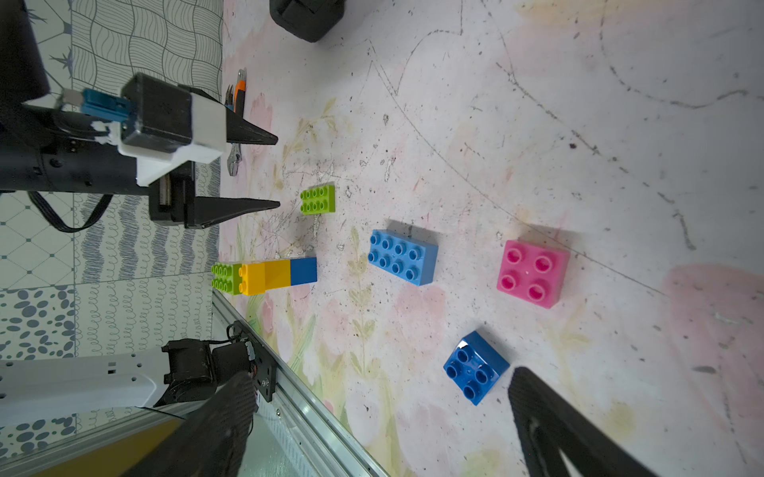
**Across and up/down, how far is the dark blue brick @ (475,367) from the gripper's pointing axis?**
right by 0.067 meters, down by 0.075 meters

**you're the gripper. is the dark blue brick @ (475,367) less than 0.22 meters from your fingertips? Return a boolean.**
true

